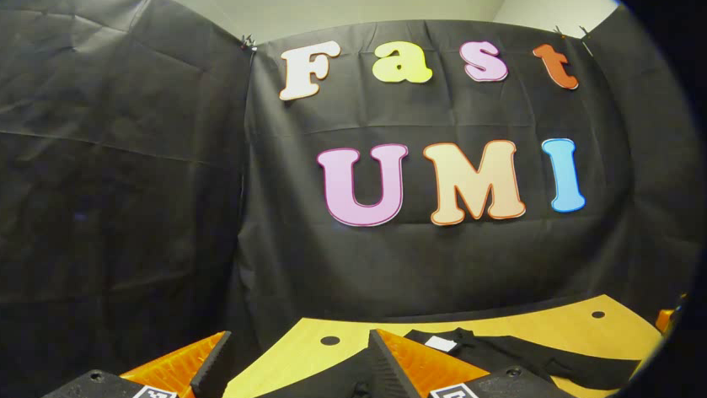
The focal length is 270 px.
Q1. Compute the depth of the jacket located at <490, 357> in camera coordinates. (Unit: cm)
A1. 44.4 cm.

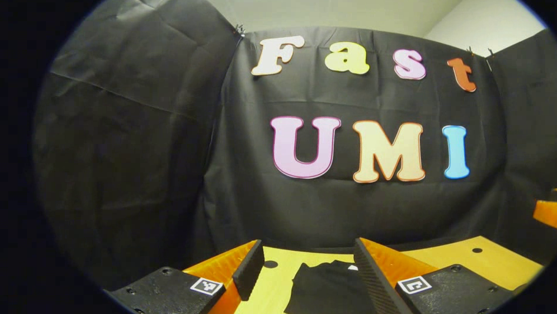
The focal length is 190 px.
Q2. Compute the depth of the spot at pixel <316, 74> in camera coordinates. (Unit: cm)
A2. 79.8 cm.

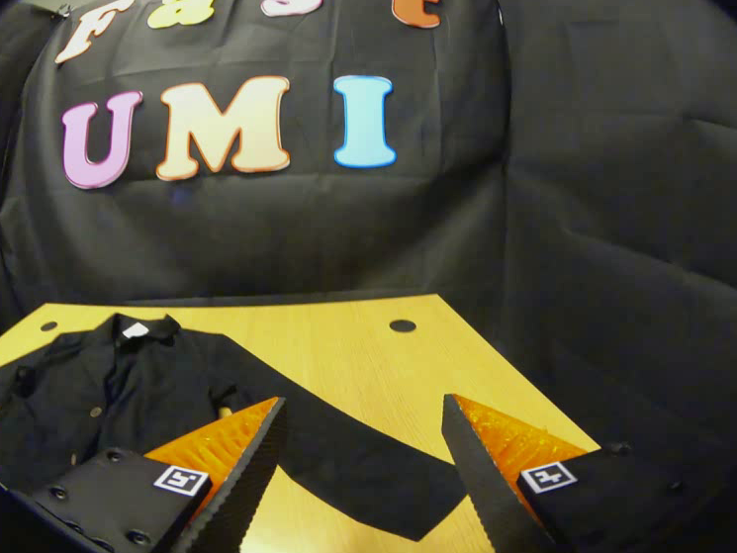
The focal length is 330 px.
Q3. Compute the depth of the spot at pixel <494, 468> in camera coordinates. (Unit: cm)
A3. 8.0 cm.

